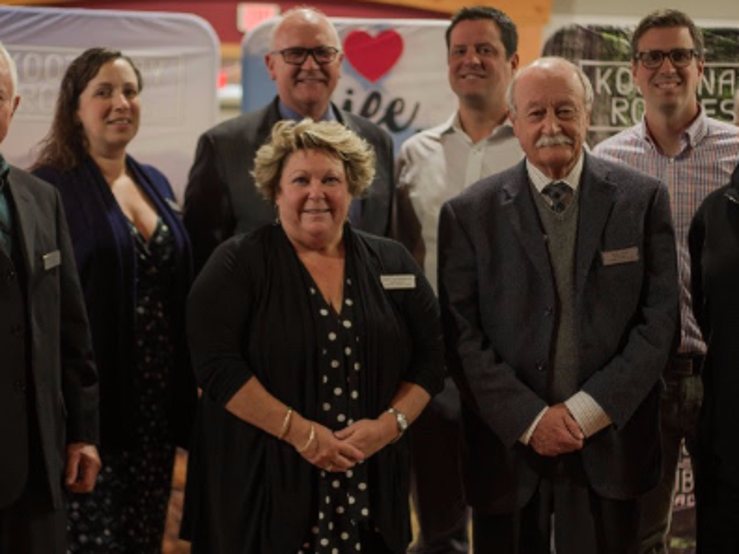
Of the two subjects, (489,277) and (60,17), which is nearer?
(489,277)

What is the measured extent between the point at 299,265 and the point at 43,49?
6.57 feet

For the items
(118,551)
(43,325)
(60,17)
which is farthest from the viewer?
(60,17)

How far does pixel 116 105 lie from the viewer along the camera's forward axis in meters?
2.91

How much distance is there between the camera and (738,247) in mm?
2523

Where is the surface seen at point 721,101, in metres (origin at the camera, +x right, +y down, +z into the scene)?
(1.37, -0.68, 4.18)

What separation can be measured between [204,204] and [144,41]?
1.31 metres

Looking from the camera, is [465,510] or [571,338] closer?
[571,338]

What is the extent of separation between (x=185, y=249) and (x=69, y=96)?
531mm

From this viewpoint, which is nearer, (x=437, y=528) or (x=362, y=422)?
(x=362, y=422)

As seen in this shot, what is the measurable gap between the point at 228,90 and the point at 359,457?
855cm

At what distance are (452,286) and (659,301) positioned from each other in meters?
0.49

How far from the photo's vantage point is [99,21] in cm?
402

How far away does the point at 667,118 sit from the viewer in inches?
117

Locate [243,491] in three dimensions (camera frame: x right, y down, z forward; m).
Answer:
(-0.28, 0.48, 2.35)

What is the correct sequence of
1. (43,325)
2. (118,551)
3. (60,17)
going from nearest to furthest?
(43,325)
(118,551)
(60,17)

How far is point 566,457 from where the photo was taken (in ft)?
8.09

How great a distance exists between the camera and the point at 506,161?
3.04 meters

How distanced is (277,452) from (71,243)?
79 centimetres

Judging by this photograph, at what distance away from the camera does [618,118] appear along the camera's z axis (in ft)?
14.0

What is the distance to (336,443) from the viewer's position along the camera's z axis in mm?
2298

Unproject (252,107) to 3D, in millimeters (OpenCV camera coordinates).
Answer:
(-434, -631, 3968)

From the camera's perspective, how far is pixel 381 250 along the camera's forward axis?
2.52 m
